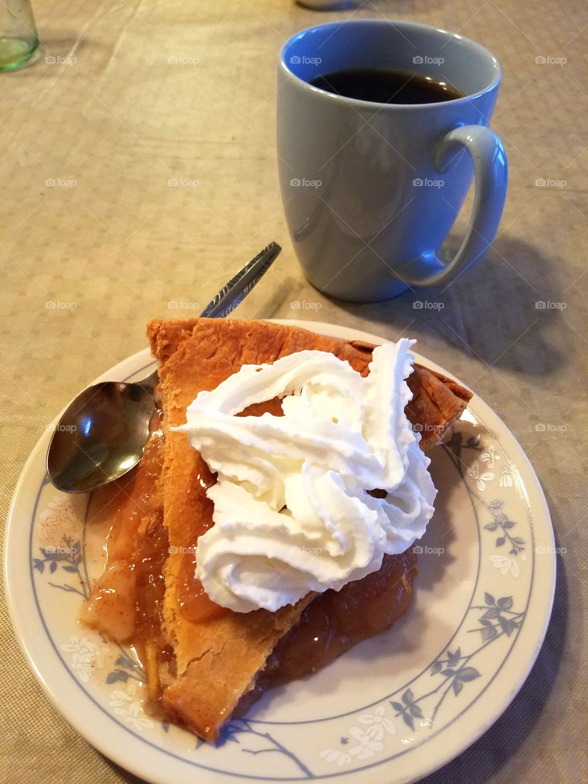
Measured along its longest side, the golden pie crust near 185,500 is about 0.124 m.
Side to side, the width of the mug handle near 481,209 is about 0.026 m.
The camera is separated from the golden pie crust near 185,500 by 0.243 m.
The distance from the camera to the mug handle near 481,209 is 0.273 m.
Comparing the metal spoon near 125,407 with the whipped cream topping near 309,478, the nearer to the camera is the whipped cream topping.
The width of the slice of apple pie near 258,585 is 0.084 m.
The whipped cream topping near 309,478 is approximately 0.074 m in width.
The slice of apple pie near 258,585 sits 0.224 m from the camera.
